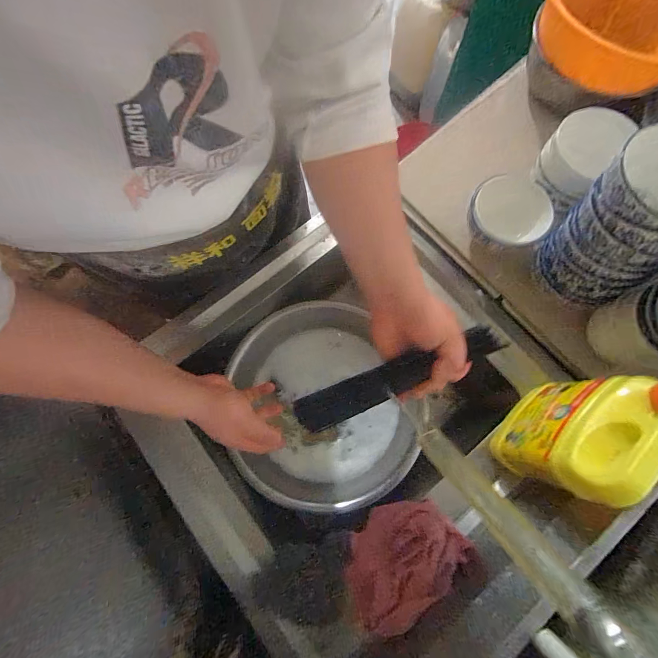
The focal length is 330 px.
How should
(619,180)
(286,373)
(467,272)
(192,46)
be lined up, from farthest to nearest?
(286,373), (467,272), (619,180), (192,46)

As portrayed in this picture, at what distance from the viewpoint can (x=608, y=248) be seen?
1.253 feet

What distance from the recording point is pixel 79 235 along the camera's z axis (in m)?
0.26

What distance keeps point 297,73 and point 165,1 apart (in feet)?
0.42

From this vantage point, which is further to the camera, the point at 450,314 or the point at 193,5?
the point at 450,314

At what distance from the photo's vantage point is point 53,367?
0.33m

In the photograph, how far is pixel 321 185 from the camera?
0.36 m

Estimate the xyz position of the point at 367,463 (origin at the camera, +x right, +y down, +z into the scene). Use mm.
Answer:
(80, 275, 673)

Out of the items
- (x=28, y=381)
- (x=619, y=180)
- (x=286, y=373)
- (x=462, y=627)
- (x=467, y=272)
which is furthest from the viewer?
(x=286, y=373)

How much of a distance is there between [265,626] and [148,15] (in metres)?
0.62

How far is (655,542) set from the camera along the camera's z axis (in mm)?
377

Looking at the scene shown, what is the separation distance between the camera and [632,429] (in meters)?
0.34

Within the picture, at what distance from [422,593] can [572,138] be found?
0.69 metres

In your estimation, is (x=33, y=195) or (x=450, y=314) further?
(x=450, y=314)

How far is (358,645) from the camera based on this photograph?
0.42m

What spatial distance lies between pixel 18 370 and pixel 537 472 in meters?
0.56

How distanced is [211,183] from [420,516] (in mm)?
519

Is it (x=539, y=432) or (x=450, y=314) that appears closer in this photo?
(x=450, y=314)

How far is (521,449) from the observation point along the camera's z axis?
1.404ft

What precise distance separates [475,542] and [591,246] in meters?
0.40

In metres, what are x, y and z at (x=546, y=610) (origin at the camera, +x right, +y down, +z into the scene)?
(0.228, 0.295, 0.344)

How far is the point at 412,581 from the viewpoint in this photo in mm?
449

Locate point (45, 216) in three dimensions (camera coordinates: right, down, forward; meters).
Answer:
(-0.192, -0.077, 0.223)
